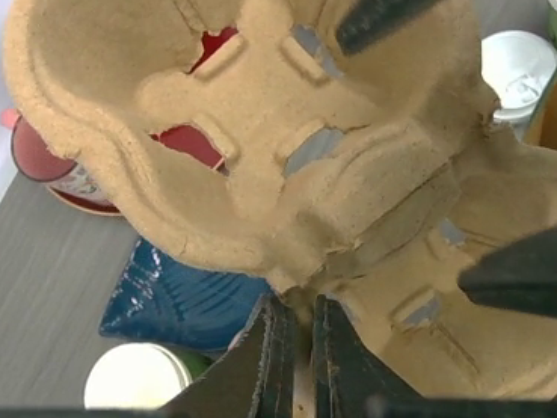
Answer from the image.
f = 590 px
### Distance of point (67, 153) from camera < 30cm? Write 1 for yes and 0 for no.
1

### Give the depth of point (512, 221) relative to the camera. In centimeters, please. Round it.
around 16cm

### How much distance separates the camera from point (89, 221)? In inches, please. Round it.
around 27in

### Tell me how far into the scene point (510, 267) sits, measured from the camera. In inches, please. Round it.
around 4in

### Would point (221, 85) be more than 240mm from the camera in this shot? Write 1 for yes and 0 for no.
0

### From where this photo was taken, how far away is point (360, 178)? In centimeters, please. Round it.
around 13cm

